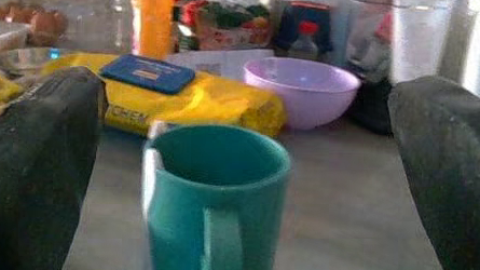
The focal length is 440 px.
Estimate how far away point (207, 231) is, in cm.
20.0
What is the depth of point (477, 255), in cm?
6.8
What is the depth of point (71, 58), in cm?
47.5
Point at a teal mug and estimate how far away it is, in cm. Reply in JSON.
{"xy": [221, 224], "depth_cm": 20.1}
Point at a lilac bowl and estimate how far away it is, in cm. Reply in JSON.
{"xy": [327, 94], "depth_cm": 47.4}
